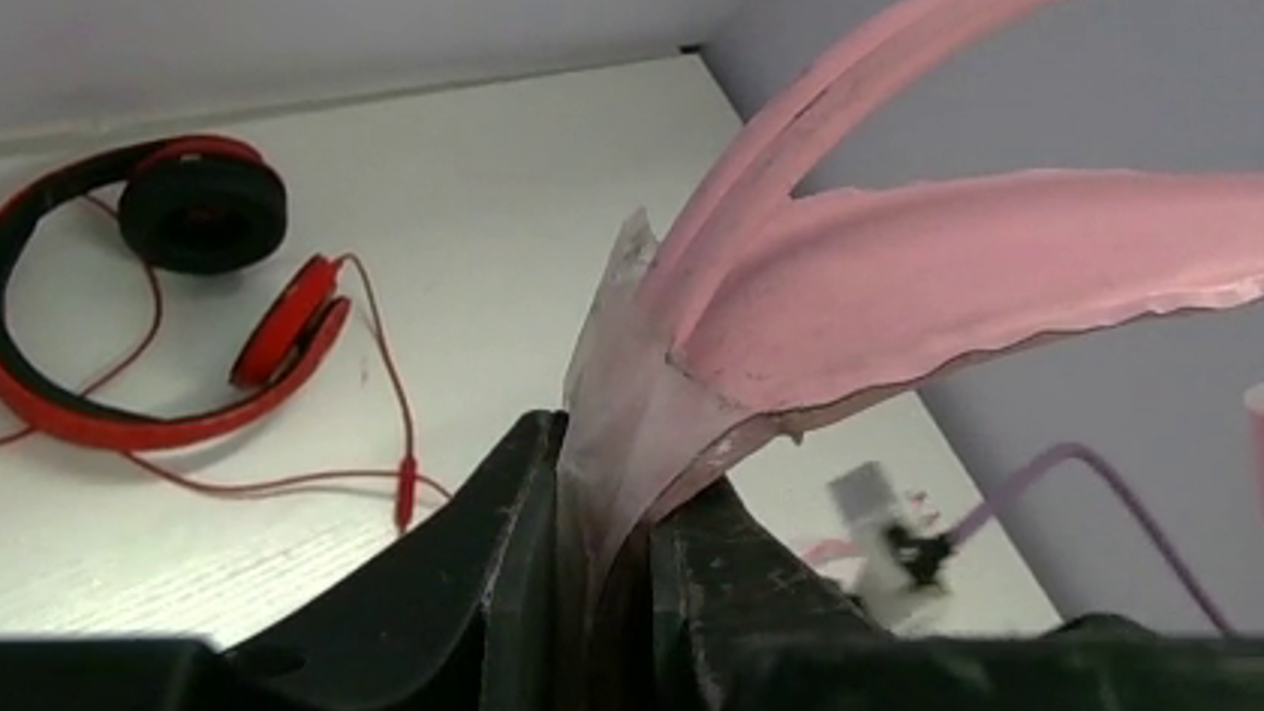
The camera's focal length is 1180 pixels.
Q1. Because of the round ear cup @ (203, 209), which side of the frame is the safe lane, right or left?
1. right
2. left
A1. 1

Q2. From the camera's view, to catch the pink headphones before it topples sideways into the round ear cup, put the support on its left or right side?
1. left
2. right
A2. 1

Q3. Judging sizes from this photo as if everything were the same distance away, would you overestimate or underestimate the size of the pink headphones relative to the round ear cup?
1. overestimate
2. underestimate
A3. 1

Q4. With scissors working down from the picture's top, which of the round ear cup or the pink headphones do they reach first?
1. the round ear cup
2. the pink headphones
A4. 1

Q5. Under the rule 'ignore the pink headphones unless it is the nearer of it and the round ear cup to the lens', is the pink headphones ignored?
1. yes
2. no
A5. 2

